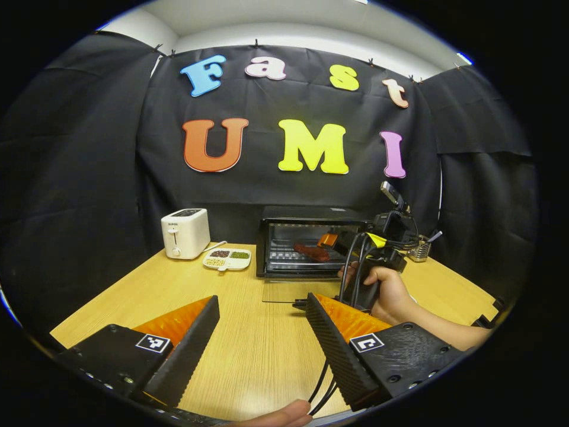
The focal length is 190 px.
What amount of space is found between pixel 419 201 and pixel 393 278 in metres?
0.875

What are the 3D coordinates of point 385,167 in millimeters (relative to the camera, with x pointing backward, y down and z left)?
(-824, -259, -507)

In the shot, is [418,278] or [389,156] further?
[389,156]

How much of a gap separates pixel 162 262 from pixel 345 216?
0.592 m

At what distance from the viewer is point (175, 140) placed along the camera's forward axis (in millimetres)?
693

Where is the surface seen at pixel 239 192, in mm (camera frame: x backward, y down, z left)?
(-778, -102, 190)

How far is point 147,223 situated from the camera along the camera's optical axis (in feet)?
2.382

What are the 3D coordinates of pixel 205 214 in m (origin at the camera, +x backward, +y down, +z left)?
(-0.671, 0.003, 0.298)

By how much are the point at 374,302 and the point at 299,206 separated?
0.602 metres

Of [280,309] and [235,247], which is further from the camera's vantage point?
[235,247]

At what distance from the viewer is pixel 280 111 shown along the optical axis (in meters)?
0.773

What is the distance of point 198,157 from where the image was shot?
0.734m

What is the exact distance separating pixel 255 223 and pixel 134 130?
75.4 cm

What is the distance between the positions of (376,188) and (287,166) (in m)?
0.439

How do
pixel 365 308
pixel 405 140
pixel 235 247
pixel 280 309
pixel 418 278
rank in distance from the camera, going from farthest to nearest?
pixel 405 140 > pixel 235 247 > pixel 418 278 > pixel 280 309 > pixel 365 308

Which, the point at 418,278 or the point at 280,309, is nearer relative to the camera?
the point at 280,309

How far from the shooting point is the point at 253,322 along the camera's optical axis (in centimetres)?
30.8

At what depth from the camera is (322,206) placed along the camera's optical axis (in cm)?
82.7

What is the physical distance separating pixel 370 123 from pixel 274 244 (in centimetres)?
82.6

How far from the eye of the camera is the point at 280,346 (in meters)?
0.248

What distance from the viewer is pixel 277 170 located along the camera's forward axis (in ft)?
2.603

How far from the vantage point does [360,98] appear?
2.616 ft

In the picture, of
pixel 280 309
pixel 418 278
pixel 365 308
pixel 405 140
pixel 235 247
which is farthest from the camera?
pixel 405 140
